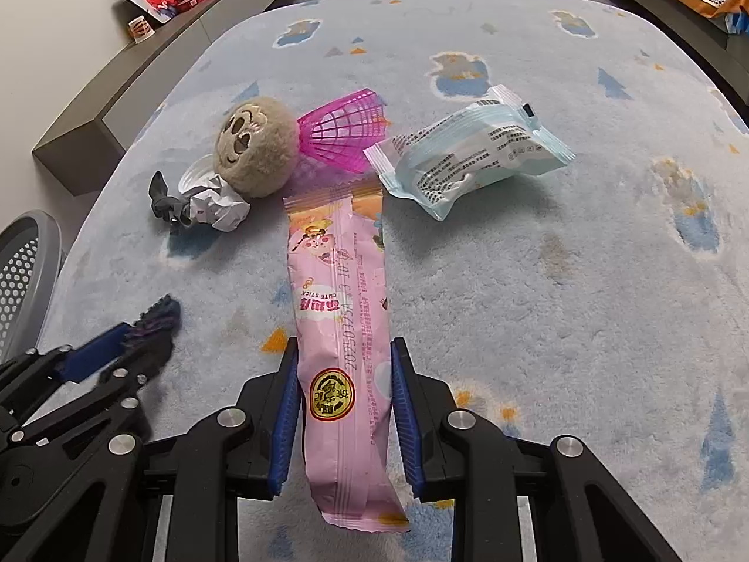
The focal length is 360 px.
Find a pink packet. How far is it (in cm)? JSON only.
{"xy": [335, 242], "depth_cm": 12.7}
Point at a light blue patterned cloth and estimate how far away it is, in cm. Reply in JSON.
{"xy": [624, 301], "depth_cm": 14.6}
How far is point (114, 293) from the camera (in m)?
0.22
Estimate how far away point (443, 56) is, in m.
0.29
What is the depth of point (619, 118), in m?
0.21
